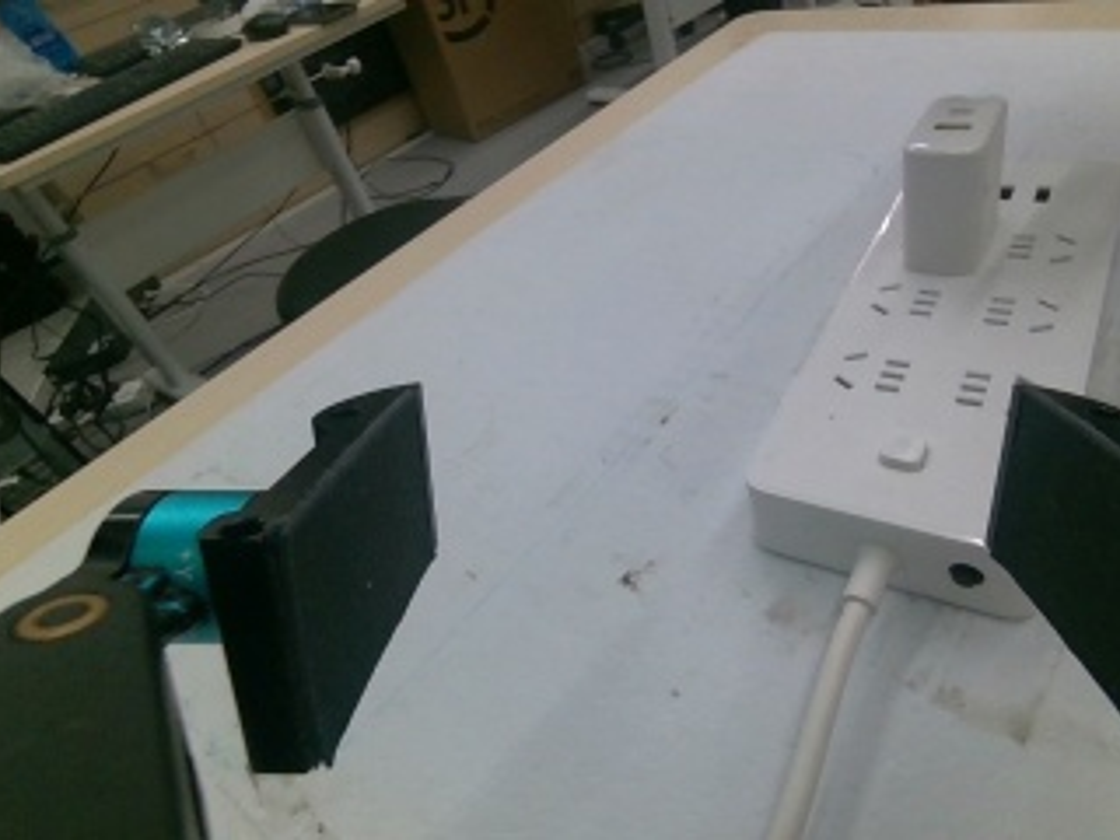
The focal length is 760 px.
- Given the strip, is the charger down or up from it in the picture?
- up
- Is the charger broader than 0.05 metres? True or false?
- false
